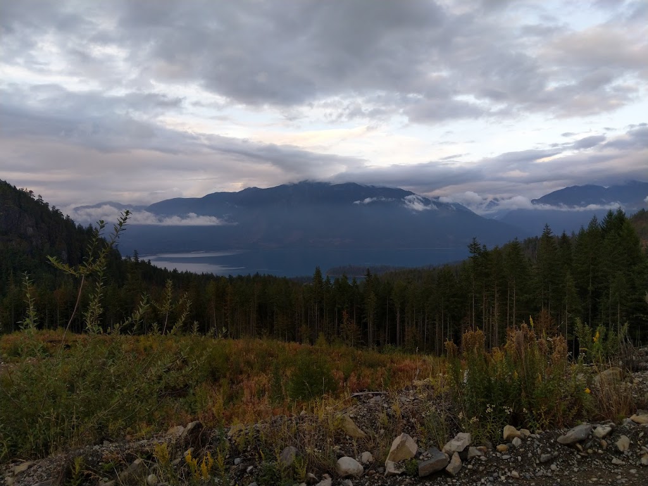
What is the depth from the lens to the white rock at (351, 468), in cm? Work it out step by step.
Edge pixels: (336, 467), (363, 467)
Actual size parallel to the image plane ≈ 25.9 cm
Size in the image = 363 - 336 = 27 px
Focal length ≈ 370 px
Depth = focal length * actual size / size in the image = 370 * 25.9 / 27 = 354.9 cm
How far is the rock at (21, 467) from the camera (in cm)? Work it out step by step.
Edge pixels: (13, 471), (32, 463)
Actual size parallel to the image plane ≈ 21.8 cm
Size in the image = sqrt((32 - 13)^2 + (471 - 463)^2) = 21 px
Depth = focal length * actual size / size in the image = 370 * 21.8 / 21 = 384.1 cm
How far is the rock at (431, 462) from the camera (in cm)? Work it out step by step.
Edge pixels: (418, 462), (448, 462)
Actual size parallel to the image plane ≈ 28.2 cm
Size in the image = 448 - 418 = 30 px
Depth = focal length * actual size / size in the image = 370 * 28.2 / 30 = 347.8 cm
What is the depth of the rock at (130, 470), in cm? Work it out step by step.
Edge pixels: (119, 482), (143, 462)
Actual size parallel to the image plane ≈ 30.1 cm
Size in the image = sqrt((143 - 119)^2 + (482 - 462)^2) = 31 px
Depth = focal length * actual size / size in the image = 370 * 30.1 / 31 = 359.3 cm
